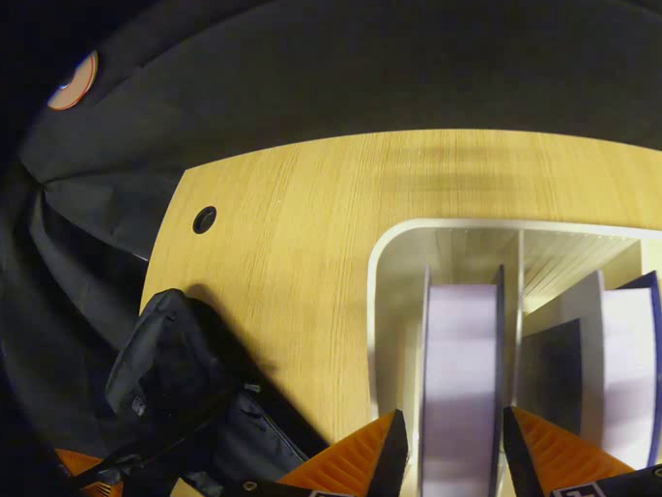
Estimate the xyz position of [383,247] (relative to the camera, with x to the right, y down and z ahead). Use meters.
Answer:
(0.033, -0.001, 0.196)

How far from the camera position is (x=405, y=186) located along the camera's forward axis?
40.6cm

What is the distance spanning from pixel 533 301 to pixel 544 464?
0.887 ft

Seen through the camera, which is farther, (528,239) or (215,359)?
(215,359)

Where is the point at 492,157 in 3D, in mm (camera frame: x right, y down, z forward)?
(214, -154, 377)

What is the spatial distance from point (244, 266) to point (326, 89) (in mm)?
297

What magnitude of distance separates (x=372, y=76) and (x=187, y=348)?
16.83 inches

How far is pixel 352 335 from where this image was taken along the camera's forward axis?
35.6 centimetres

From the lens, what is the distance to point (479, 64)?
10.03 inches

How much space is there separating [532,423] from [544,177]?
379 millimetres

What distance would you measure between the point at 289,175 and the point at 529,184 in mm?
360

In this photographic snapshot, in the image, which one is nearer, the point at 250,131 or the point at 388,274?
the point at 388,274

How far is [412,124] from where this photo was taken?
0.419 meters

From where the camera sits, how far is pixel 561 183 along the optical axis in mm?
327

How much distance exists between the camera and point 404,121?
415 millimetres

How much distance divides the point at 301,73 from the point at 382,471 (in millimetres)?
416

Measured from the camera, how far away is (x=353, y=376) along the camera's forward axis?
0.338 meters

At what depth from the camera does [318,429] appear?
1.072 ft

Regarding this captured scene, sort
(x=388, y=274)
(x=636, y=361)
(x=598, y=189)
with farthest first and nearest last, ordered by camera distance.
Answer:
(x=598, y=189) → (x=388, y=274) → (x=636, y=361)

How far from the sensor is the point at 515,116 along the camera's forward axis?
0.334 meters

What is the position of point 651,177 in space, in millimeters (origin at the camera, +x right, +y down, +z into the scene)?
(462, -154, 269)

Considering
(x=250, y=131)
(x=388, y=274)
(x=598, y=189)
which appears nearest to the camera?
(x=388, y=274)

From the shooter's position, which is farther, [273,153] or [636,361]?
[273,153]
